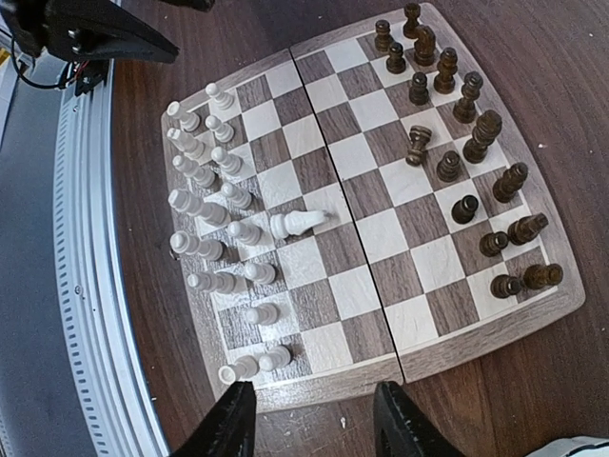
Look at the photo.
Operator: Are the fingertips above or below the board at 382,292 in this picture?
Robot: Below
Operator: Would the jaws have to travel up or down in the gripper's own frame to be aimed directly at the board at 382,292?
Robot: Down
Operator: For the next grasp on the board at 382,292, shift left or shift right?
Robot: right
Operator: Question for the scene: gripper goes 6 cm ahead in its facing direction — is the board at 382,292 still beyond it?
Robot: Yes
